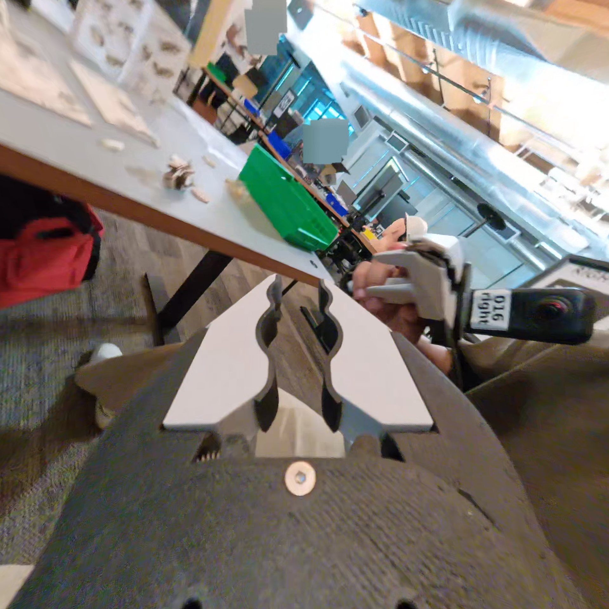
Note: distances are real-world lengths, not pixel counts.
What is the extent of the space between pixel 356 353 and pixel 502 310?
0.720 feet

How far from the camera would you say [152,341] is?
104.3cm

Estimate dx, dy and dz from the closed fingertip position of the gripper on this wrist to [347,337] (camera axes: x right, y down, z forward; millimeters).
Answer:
(15, 26, -61)

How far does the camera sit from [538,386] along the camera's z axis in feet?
0.87

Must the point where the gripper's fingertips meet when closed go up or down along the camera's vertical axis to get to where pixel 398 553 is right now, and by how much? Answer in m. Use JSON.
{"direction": "down", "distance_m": 0.055}

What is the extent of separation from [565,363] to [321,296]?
0.30 metres

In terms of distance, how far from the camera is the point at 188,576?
1.54 inches

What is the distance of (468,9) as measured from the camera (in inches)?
89.50

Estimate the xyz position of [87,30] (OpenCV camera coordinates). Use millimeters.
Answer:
(-398, -502, 469)

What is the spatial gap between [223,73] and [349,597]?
17.175 feet

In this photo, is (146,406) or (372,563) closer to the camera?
(372,563)

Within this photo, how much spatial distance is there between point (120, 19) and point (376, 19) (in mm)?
6348

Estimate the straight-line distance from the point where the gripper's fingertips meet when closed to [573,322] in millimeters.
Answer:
209

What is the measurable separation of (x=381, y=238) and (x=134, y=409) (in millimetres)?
2036

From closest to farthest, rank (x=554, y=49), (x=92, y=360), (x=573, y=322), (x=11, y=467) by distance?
(x=573, y=322) < (x=11, y=467) < (x=92, y=360) < (x=554, y=49)

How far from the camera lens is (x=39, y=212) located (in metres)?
0.70

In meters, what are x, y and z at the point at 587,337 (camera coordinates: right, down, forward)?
(0.208, 0.024, 0.187)

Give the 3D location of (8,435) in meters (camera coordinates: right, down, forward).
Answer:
(-0.712, 0.316, 0.615)

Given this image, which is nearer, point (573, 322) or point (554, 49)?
point (573, 322)

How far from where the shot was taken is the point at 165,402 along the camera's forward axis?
69 millimetres

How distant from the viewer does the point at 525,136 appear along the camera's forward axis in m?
3.97

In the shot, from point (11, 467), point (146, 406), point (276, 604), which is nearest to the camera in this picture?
point (276, 604)

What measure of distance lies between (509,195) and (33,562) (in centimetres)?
617.5

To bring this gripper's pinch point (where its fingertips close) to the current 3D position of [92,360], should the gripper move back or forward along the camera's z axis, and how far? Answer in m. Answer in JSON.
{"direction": "forward", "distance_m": 0.668}

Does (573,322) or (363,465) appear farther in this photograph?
(573,322)

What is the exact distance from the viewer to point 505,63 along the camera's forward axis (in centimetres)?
225.0

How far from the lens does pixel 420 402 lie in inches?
2.72
